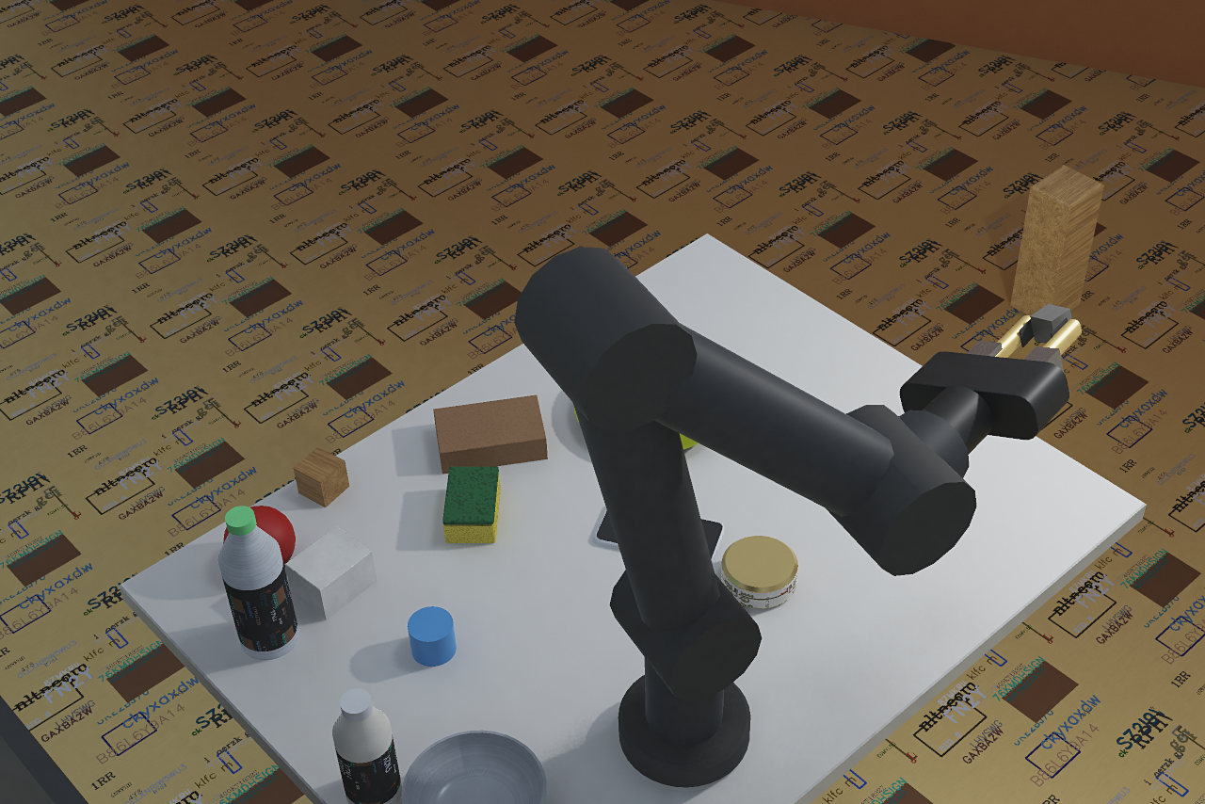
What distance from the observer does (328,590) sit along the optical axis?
6.218 ft

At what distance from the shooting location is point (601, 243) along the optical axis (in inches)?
145.95

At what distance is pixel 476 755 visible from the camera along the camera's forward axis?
176.0 cm

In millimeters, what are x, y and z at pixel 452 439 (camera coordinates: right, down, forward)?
(-181, 45, 2074)

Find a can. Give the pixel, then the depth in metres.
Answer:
(760, 571), 1.906 metres

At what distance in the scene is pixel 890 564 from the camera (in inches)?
57.96

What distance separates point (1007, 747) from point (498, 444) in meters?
1.12

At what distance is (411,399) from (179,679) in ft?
2.47

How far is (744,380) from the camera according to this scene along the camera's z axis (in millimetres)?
1392

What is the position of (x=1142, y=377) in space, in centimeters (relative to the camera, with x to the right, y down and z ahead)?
(104.8, -4.7, 334.5)

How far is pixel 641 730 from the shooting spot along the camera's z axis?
1.75 meters

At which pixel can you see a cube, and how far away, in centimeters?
(1048, 321), 166.8 centimeters

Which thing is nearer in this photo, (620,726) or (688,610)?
(688,610)

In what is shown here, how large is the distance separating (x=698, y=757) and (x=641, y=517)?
1.186ft

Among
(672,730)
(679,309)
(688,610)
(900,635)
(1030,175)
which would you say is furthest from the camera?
(1030,175)

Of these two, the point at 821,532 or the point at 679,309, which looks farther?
the point at 679,309

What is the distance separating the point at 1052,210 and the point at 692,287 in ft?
4.05

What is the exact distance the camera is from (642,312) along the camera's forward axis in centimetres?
131.7

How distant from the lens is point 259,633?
184.8cm
